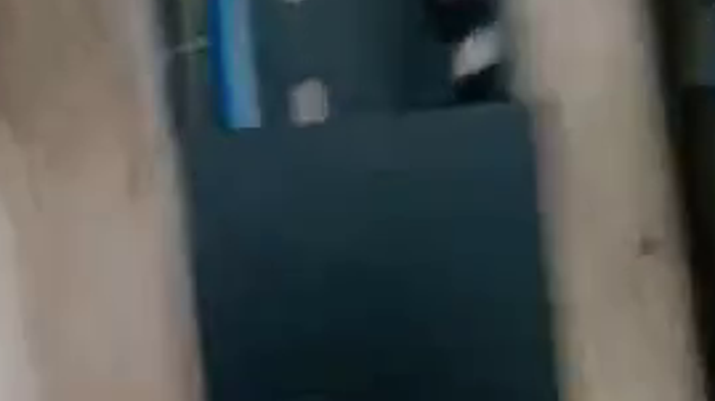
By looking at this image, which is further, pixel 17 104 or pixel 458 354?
pixel 17 104

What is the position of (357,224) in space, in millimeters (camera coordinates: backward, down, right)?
(-129, 4, 0)

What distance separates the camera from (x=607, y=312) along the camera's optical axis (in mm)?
177

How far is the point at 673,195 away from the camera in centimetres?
18.2

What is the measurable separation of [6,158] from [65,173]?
13mm

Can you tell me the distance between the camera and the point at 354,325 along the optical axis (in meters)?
0.126

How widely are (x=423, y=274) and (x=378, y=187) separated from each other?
1.5cm

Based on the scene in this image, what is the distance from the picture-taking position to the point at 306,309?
12.5 centimetres

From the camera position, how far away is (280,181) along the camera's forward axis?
0.129 m

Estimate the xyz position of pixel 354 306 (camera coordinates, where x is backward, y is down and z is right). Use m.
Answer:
(-0.126, 0.016, -0.001)

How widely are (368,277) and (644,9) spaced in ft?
0.309

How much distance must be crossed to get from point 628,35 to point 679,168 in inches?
1.12

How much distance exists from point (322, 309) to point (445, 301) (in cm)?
1.8

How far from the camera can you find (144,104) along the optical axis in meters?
0.176

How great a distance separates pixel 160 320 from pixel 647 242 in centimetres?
9.8

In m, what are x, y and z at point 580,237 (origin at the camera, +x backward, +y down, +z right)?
(-0.179, 0.008, 0.044)

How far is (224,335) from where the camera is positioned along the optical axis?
0.398 feet

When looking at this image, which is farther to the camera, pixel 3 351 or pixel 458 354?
pixel 3 351

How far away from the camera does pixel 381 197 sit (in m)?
0.131

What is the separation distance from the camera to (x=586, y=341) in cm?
17.6
